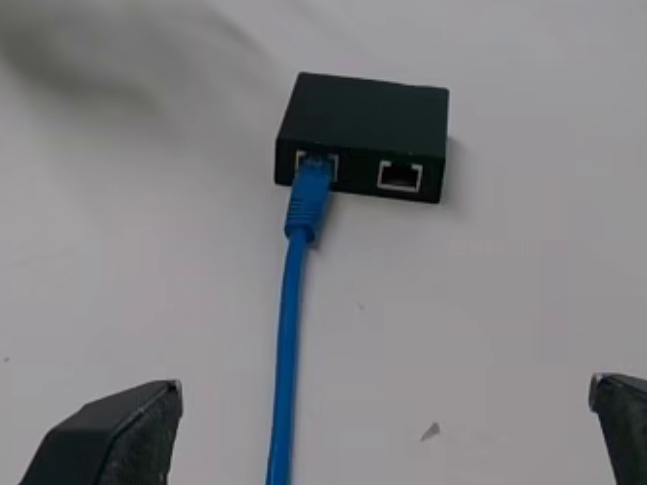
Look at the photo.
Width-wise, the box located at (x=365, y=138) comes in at 5.4 cm.
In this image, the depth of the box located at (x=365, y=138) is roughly 24.6 cm.
